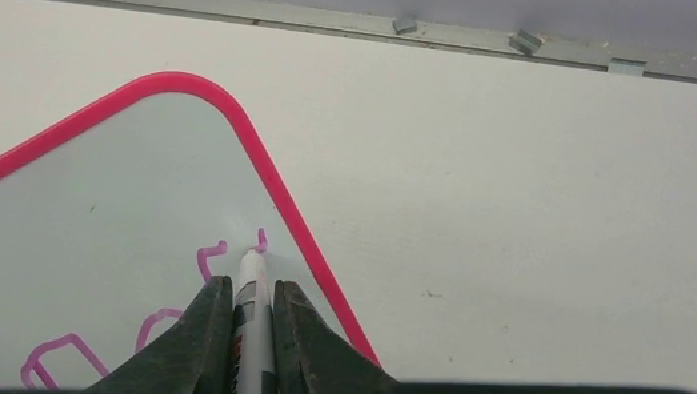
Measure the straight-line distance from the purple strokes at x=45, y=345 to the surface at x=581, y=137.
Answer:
roughly 38.6 cm
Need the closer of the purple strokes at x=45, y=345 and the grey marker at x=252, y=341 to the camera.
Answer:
the grey marker
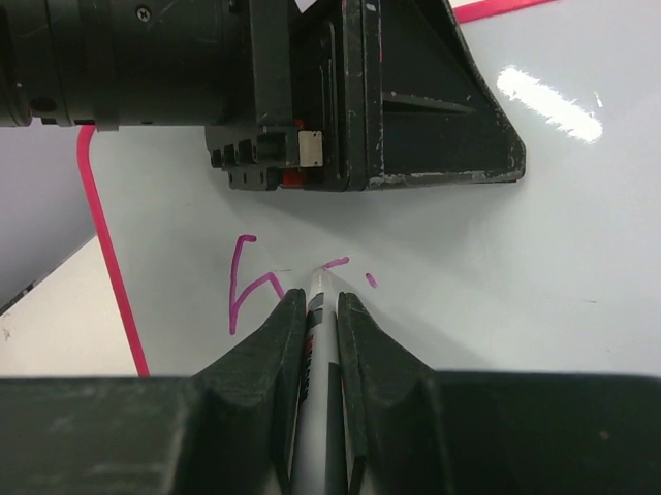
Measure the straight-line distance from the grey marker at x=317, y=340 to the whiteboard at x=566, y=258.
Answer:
roughly 10.8 cm
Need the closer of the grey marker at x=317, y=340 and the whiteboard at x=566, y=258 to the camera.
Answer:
the grey marker
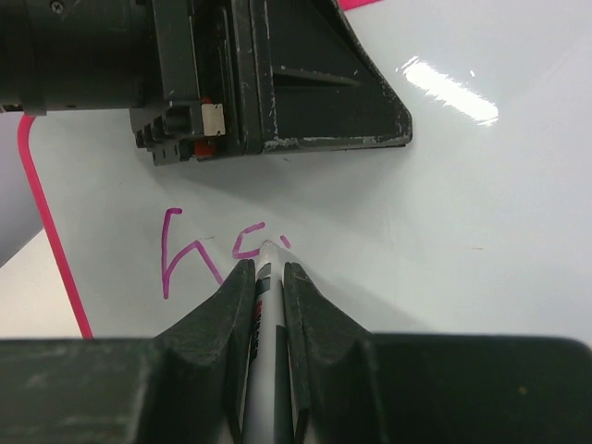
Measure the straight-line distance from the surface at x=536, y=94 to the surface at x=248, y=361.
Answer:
roughly 15.3 cm
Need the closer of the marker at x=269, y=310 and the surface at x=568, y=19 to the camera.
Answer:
the marker at x=269, y=310
